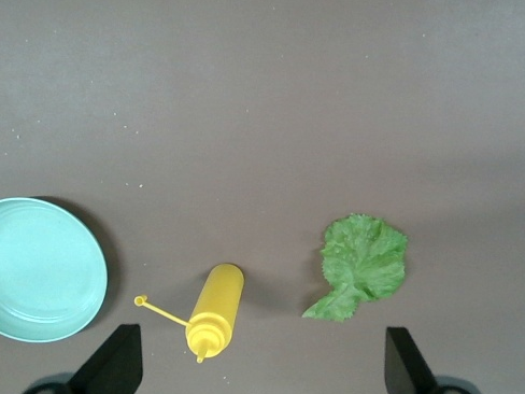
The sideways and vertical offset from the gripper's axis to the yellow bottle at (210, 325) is 7.1 centimetres left and 10.8 centimetres down.
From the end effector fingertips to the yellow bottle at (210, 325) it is 27.1 centimetres.
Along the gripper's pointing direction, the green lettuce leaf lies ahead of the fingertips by 37.5 centimetres.
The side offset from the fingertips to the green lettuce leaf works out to 10.3 centimetres right.
